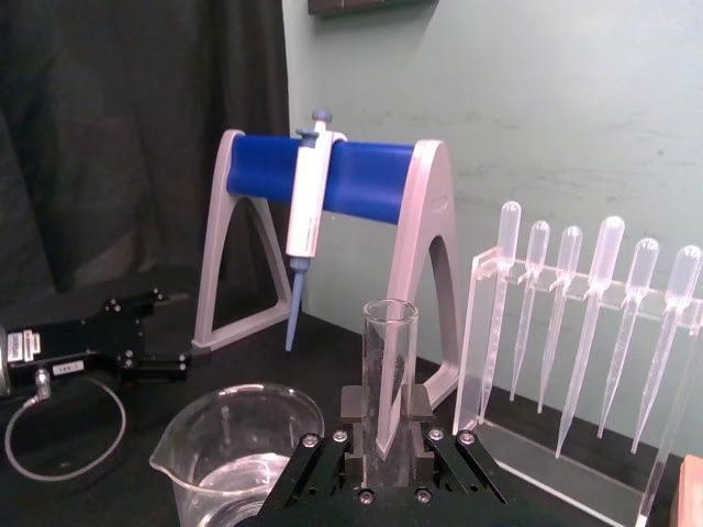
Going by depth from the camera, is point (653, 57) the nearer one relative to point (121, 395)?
nope
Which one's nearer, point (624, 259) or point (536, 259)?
point (536, 259)
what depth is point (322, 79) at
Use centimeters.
87.3
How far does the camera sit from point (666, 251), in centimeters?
60.2
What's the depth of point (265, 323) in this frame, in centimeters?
63.5
